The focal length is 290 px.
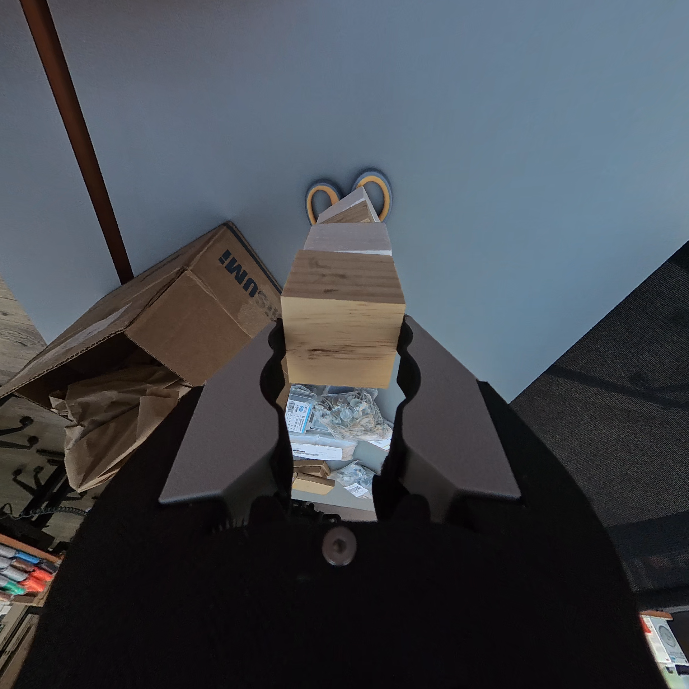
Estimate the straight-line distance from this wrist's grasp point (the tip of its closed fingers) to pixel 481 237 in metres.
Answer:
0.23

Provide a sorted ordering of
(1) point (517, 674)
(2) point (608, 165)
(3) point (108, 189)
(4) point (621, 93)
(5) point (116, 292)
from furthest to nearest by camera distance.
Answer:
(5) point (116, 292), (3) point (108, 189), (2) point (608, 165), (4) point (621, 93), (1) point (517, 674)

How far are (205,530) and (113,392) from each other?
28.4 cm

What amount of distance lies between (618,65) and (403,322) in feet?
0.89

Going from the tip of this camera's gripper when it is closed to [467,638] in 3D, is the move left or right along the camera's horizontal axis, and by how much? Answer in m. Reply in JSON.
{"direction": "right", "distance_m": 0.019}

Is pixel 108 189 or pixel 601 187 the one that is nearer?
pixel 601 187

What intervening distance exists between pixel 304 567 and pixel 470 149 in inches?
12.18

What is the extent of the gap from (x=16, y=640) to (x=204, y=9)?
21.309 feet

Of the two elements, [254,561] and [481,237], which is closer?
[254,561]

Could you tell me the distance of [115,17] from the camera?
0.692 ft

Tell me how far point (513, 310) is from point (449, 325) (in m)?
0.08

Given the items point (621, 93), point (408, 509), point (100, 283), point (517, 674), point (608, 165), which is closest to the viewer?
point (517, 674)

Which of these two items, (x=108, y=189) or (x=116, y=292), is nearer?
(x=108, y=189)

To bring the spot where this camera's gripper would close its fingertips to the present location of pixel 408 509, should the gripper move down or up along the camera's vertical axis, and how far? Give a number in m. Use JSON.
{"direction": "down", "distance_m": 0.047}

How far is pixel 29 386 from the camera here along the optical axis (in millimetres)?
267

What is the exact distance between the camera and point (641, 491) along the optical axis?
40.5 centimetres

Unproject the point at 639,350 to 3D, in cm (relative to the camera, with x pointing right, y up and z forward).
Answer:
(42.2, -0.8, 41.3)

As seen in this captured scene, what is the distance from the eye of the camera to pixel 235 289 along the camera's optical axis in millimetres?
281

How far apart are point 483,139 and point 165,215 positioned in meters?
0.32

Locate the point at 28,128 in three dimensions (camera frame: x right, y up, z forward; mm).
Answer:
(-287, 196, 262)

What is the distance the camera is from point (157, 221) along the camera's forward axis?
1.030 feet

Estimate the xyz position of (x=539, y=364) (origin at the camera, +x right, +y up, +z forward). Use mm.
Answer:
(280, -28, 415)

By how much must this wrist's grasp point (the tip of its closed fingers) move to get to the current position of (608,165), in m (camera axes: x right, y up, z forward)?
(0.229, 0.141, 0.096)

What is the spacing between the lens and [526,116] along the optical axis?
231 millimetres

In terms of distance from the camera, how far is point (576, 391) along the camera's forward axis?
0.49 meters

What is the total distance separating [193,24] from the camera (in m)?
0.21

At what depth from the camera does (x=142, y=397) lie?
23.0cm
